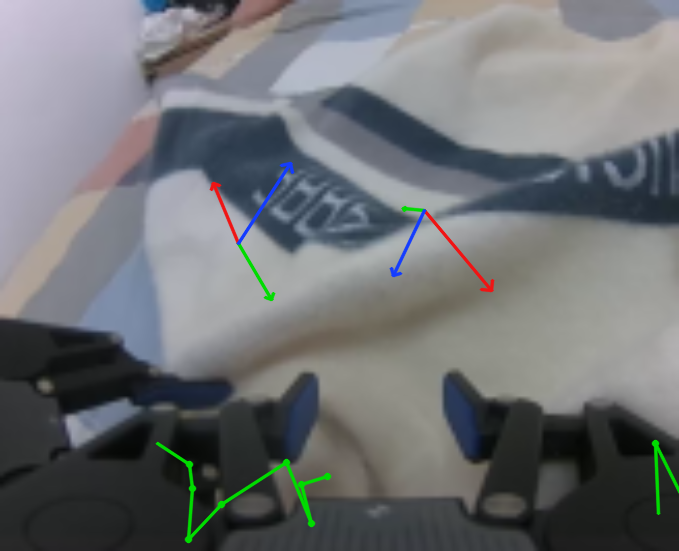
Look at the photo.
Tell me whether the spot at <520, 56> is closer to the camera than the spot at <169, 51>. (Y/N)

Y

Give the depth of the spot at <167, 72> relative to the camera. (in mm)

1198 mm

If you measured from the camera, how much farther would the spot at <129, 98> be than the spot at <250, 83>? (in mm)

595 mm

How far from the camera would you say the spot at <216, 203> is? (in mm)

302 mm

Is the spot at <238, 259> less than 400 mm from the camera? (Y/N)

Y

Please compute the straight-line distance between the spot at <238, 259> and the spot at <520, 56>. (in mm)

319 mm

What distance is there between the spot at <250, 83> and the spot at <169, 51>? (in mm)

765 mm

